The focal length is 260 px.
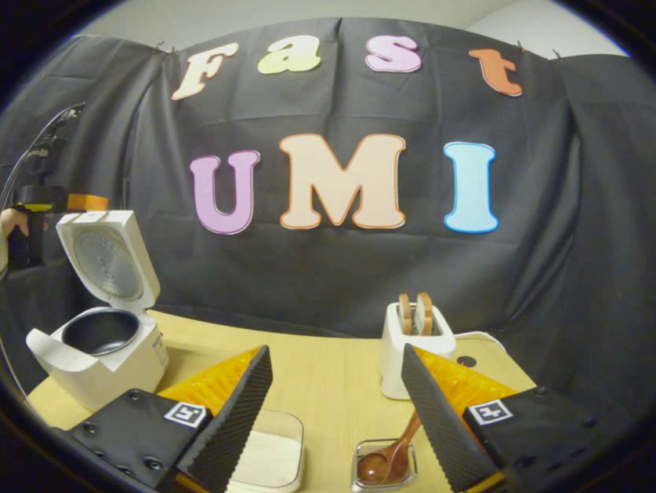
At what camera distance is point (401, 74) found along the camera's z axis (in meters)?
0.640

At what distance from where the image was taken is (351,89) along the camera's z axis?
66.7 cm

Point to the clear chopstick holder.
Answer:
(360,486)

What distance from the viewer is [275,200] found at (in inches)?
28.92

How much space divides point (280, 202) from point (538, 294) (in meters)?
0.902

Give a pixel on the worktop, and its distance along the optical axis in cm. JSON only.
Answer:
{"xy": [324, 368], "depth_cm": 52.1}

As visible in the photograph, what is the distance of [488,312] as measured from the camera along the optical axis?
2.119ft

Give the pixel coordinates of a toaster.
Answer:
(414, 341)

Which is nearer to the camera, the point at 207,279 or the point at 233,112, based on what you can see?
the point at 233,112

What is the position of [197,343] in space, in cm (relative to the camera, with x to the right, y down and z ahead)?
(-36.3, 29.9, 57.6)

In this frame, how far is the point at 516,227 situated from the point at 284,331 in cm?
84.1

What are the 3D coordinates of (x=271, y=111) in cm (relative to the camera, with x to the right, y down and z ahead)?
(-18.3, -48.1, 67.6)

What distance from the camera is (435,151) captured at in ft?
2.149

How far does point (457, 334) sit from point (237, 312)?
74.0cm

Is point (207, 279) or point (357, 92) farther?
point (207, 279)

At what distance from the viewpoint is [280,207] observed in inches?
28.95

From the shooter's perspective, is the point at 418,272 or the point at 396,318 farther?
the point at 418,272

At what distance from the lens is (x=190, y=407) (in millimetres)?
66

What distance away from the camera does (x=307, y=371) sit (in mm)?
508

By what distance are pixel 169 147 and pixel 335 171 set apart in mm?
557
